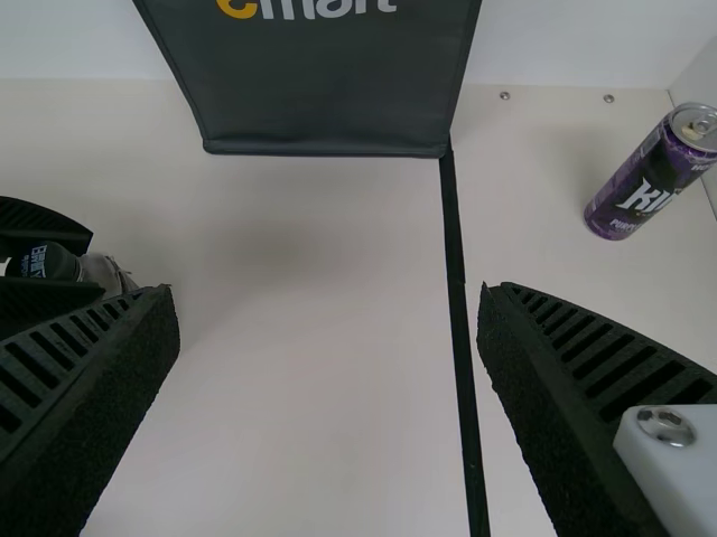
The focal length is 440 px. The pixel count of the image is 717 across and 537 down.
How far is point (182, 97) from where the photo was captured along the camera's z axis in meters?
0.574

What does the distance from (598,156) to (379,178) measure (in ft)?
0.914

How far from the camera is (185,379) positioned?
42.2 cm

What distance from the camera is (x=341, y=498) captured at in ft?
1.249

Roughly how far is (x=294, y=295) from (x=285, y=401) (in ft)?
0.350

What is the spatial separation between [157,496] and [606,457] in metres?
0.418

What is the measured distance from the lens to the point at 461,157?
540 mm

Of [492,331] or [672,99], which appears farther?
[672,99]

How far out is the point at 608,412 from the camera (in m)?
0.071

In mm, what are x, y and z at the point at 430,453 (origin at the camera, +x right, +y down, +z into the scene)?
(65, 168, 397)

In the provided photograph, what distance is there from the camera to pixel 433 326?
0.449 metres

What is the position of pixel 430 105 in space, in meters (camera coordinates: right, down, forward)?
(0.077, -0.174, 0.471)

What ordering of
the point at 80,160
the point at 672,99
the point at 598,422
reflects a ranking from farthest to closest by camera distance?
the point at 672,99 > the point at 80,160 > the point at 598,422

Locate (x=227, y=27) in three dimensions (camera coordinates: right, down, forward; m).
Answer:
(-0.116, -0.212, 0.384)

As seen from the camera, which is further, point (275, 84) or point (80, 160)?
point (80, 160)

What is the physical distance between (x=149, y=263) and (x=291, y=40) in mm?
272

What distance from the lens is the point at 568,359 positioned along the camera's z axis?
3.35 inches

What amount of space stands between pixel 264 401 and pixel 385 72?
0.339m

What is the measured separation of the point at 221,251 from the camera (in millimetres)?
480

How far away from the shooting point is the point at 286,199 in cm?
51.0

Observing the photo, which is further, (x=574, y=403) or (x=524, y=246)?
(x=524, y=246)

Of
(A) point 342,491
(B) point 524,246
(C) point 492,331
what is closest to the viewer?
(C) point 492,331
